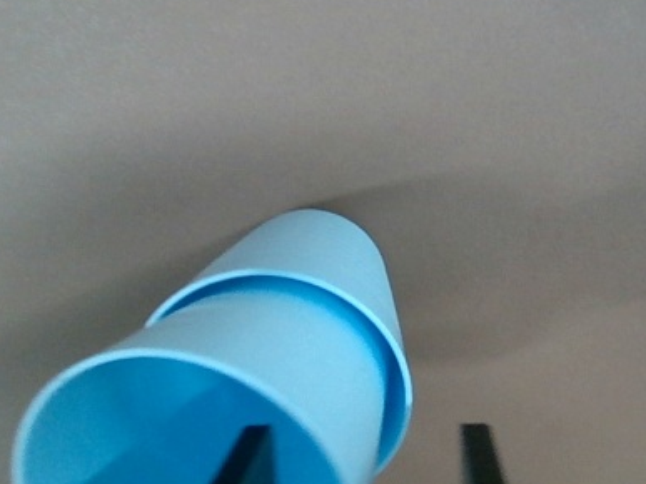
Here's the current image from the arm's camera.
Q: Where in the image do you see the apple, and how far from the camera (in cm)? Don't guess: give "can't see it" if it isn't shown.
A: can't see it
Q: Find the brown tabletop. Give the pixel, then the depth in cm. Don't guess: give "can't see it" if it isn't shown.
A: 623,65, 20.7 cm
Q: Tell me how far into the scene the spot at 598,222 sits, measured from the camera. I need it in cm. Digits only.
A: 22.8
